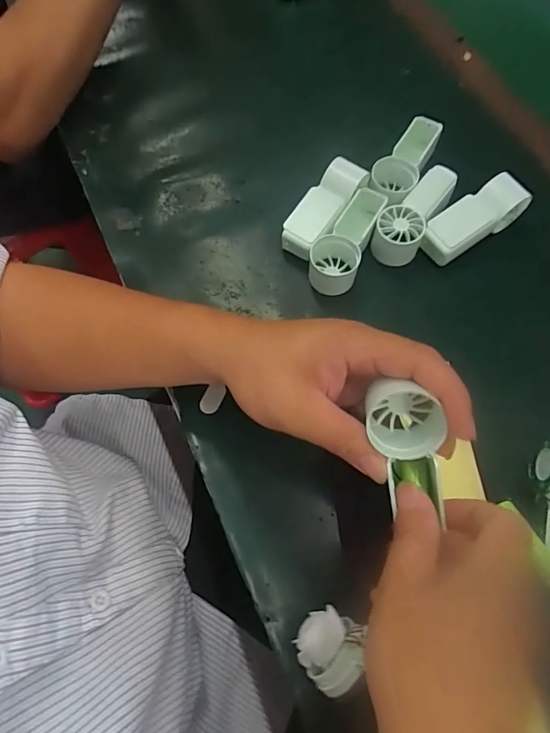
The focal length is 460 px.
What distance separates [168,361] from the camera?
0.294m

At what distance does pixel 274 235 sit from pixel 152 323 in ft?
0.548

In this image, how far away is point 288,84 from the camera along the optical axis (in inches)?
25.24

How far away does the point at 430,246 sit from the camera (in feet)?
1.247

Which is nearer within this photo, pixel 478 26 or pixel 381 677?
pixel 381 677

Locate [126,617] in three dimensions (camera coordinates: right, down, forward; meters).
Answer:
(-0.091, 0.154, 0.282)

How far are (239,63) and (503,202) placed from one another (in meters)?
0.419

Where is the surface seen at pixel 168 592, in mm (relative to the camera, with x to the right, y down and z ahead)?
(-73, 154, 314)

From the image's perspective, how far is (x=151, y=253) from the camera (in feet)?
1.368

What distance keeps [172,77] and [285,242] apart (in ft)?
0.904

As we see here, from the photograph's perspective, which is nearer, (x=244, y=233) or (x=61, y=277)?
(x=61, y=277)

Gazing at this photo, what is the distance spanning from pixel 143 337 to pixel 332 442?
13.9cm

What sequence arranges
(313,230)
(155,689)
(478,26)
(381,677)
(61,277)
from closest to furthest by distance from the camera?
(381,677) → (155,689) → (61,277) → (313,230) → (478,26)

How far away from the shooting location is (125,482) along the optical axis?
13.60 inches

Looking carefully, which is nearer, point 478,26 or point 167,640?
point 167,640

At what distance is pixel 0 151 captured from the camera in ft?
1.464

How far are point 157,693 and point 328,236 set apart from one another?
0.341 m

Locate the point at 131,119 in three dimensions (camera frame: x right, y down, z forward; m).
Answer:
(-0.150, -0.258, 0.480)

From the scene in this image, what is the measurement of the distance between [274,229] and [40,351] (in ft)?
0.727

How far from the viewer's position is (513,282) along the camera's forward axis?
43.0 centimetres

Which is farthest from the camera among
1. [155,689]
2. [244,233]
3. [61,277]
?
[244,233]

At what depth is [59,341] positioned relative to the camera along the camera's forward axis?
0.991 feet

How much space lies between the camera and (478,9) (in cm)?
91.3
